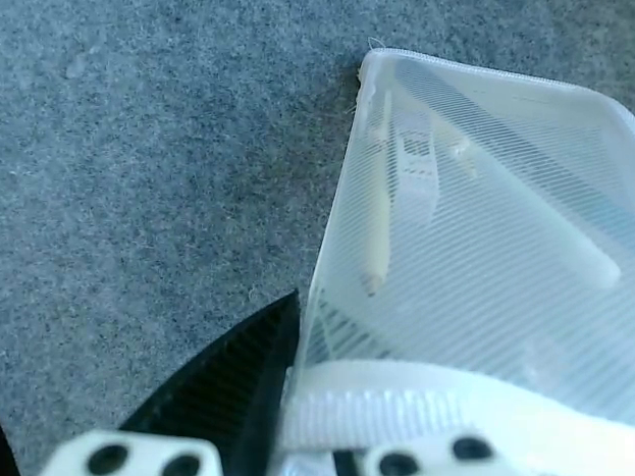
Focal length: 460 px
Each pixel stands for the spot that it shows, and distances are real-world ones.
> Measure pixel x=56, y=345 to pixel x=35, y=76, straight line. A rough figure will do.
Somewhere around 16 cm.
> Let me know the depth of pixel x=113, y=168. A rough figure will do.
Estimated at 27 cm.
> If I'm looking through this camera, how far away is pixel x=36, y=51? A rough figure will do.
I'd estimate 26 cm.
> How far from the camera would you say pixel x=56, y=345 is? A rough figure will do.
Pixel x=56, y=345 sits about 27 cm away.
